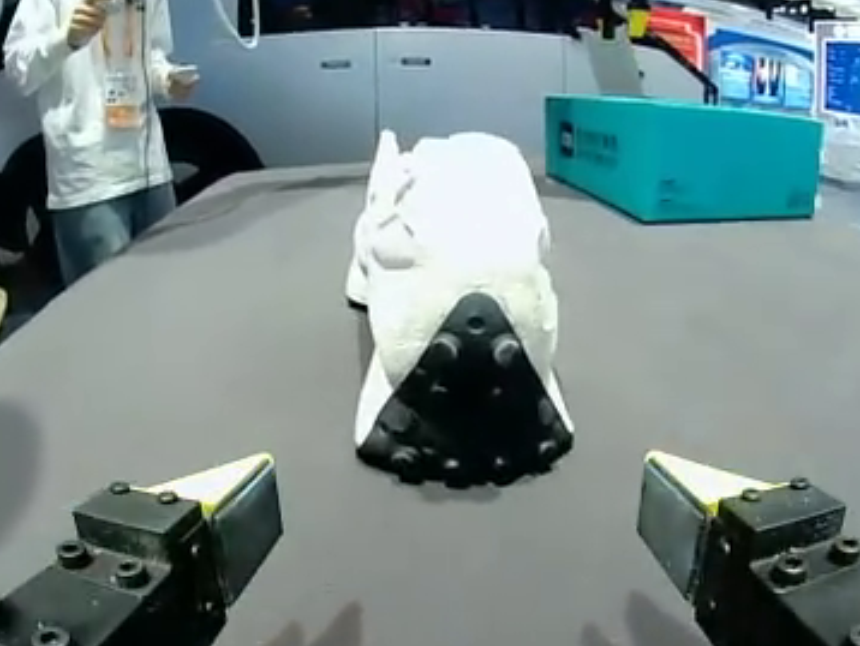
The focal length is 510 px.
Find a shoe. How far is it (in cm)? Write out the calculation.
Position in the image: (462, 407)
Endpoints: (368, 316), (555, 305)
Apparent size = √((555 - 368)² + (316 - 305)²) = 187 px
Actual size ≈ 7.1 cm
Distance from the camera = focal length × actual size / apparent size = 510 × 7.1 / 187 = 19.4 cm
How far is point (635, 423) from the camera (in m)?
0.221
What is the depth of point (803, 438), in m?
0.194
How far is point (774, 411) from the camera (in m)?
0.217
